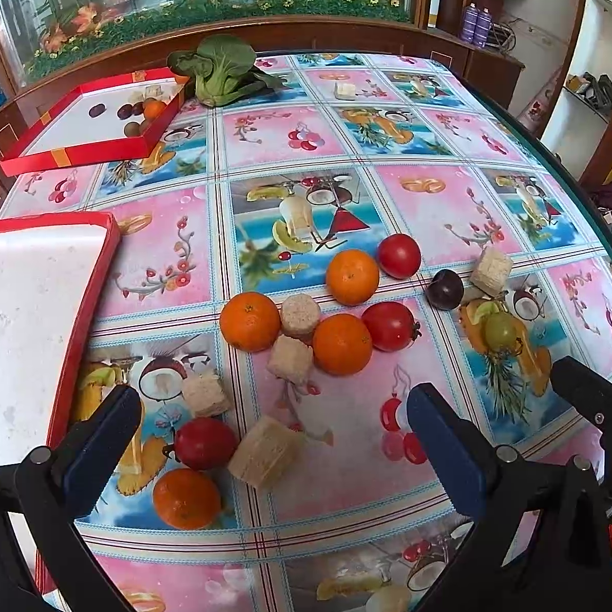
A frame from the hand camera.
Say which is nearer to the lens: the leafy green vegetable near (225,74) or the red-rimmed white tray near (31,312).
the red-rimmed white tray
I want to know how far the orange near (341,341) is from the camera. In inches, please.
6.6 in
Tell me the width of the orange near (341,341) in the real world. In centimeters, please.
3.3 cm
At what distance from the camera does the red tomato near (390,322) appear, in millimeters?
176 mm
